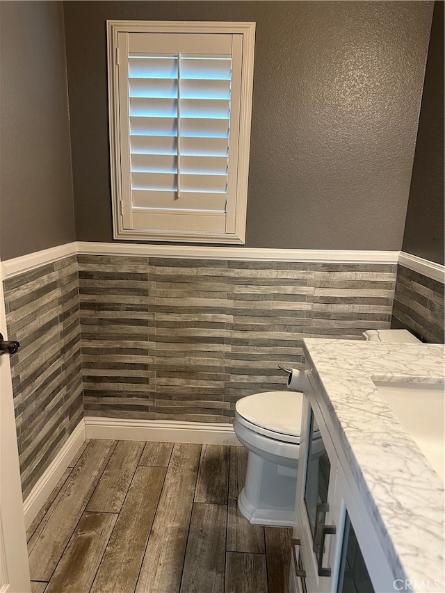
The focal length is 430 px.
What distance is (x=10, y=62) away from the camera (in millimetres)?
1621

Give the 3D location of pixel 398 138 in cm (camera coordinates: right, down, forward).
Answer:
(86, -77, 211)

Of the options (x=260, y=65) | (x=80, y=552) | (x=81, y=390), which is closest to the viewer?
(x=80, y=552)

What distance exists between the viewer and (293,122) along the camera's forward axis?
2.11 meters

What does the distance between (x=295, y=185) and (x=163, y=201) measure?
0.68 meters

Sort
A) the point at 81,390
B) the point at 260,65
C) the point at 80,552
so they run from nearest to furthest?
1. the point at 80,552
2. the point at 260,65
3. the point at 81,390

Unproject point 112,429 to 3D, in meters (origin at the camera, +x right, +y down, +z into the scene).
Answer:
(-0.64, 0.77, 2.50)

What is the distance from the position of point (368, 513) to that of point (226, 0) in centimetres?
218

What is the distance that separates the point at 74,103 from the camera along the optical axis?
215 centimetres

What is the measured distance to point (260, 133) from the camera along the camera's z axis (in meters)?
2.13

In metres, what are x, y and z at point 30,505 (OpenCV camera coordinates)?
(-0.82, 0.90, 1.85)

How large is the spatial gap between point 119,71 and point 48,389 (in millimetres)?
1560

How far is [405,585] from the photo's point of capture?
1.76 feet

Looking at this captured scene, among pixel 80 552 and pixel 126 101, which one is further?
pixel 126 101

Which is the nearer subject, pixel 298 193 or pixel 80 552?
pixel 80 552

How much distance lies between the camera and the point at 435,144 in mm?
1896

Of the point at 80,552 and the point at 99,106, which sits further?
the point at 99,106

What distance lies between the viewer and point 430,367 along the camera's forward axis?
114 cm

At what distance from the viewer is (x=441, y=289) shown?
1.73 meters

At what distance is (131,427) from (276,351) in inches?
37.5

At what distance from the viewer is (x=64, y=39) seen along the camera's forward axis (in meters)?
2.07

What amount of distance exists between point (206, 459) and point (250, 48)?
2.10 metres

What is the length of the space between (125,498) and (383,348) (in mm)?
1436
